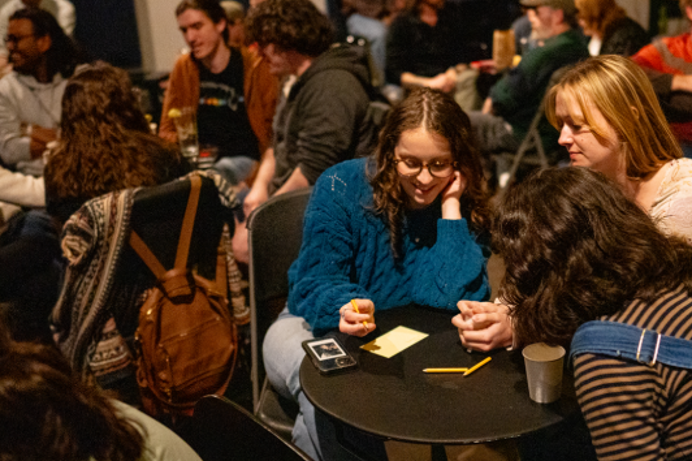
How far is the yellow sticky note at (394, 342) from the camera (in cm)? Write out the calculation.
Edge pixels: (360, 347), (428, 334)
Actual size: about 15.7 cm
Size in pixels = sqrt((428 - 360)^2 + (347 - 334)^2) = 69 px
Focal length: about 830 px
Distance from the camera = focal length * actual size / size in pixels = 830 * 15.7 / 69 = 188.9 cm
